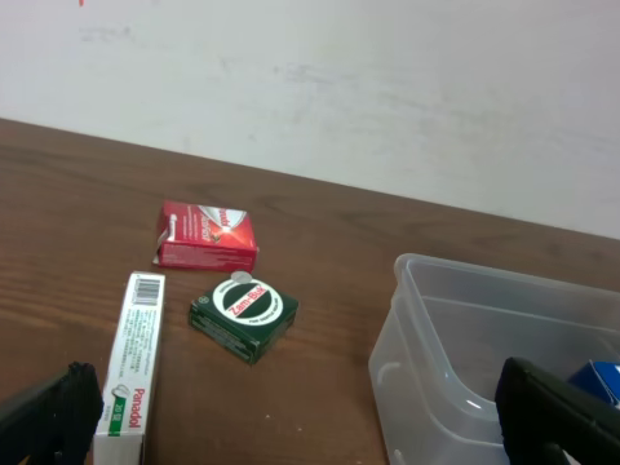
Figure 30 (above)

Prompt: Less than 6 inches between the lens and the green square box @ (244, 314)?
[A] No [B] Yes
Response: A

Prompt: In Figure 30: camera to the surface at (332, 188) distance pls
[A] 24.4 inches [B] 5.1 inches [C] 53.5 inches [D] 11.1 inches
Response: A

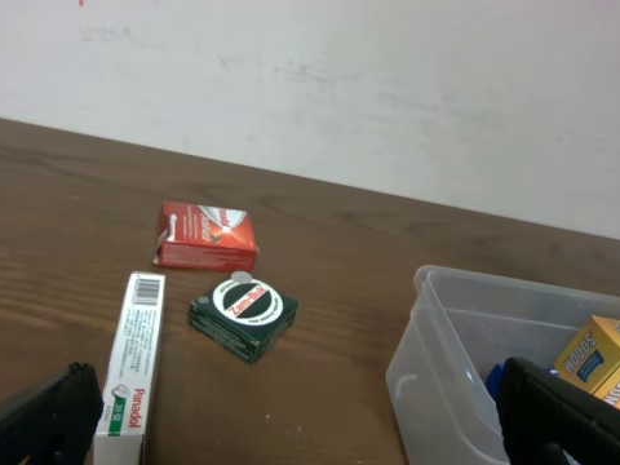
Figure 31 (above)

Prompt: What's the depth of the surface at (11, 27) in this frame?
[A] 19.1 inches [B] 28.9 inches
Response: A

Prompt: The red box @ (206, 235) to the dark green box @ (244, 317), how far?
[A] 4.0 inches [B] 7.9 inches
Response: A

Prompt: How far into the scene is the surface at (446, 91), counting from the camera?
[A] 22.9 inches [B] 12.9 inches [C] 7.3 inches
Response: A

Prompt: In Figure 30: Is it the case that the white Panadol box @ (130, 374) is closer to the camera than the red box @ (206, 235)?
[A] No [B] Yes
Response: B

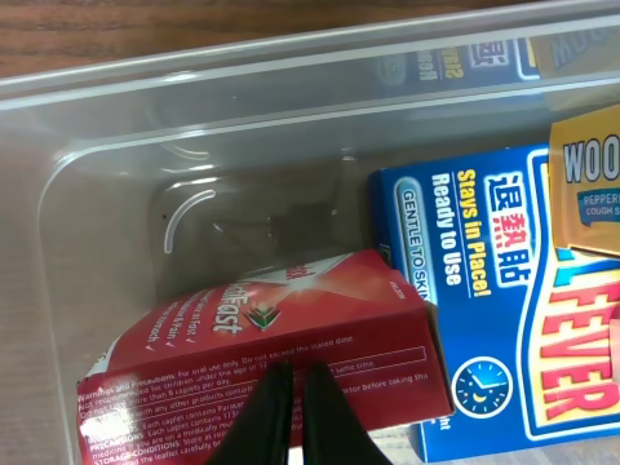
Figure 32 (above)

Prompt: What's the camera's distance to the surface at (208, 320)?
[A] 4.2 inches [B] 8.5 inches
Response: A

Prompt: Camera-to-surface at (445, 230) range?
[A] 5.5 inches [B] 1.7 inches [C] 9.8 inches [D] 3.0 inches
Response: A

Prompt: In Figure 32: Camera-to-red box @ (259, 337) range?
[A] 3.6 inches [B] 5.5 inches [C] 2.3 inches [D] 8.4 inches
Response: A

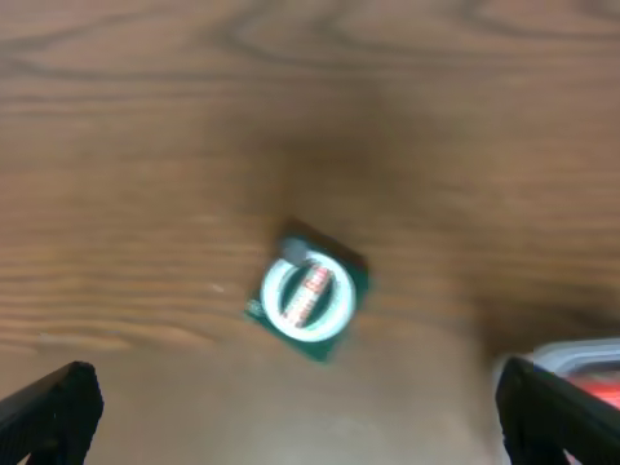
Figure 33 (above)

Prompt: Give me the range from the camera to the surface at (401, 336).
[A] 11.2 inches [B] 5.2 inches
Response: A

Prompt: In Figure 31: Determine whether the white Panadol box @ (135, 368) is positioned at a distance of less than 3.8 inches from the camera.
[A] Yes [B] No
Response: B

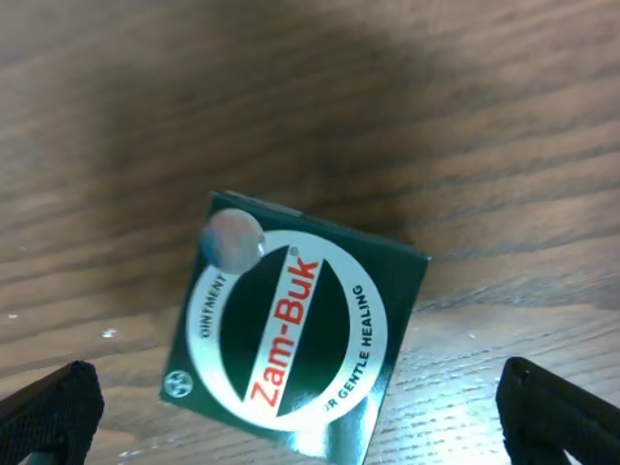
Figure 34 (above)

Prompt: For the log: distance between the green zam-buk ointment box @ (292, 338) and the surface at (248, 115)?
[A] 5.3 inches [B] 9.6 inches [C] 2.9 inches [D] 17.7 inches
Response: C

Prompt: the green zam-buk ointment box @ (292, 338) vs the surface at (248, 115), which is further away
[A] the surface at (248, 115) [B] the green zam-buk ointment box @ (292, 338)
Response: A

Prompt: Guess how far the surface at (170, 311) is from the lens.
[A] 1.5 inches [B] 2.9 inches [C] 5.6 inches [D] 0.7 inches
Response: C

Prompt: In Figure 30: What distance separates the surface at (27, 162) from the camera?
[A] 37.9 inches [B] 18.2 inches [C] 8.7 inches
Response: B

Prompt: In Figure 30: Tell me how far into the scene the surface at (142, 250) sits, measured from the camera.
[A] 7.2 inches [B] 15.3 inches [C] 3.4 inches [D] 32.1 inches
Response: B

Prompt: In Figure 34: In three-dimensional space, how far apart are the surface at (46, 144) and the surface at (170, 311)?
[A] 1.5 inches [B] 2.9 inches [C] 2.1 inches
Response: B

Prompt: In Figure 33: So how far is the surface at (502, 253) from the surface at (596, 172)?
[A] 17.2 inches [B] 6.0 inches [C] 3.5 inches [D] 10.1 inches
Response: C

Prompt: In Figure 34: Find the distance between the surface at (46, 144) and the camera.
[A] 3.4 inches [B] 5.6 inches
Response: B

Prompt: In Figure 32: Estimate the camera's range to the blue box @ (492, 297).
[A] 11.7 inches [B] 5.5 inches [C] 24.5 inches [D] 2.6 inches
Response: B

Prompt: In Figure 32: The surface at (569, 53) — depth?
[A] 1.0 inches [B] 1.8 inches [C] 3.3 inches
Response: C

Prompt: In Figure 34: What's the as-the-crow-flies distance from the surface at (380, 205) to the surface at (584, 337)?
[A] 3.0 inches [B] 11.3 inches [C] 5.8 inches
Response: A

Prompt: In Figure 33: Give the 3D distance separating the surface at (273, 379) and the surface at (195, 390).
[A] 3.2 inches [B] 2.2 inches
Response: B

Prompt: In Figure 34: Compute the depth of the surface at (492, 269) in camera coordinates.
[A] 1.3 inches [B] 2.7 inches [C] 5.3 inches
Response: C

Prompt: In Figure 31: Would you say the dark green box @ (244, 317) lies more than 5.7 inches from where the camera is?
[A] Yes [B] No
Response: A

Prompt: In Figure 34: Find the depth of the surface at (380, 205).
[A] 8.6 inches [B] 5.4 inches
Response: B

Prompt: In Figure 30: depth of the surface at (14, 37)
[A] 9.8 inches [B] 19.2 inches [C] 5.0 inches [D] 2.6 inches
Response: B

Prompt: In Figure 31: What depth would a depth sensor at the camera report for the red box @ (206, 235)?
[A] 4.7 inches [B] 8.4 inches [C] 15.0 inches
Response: C

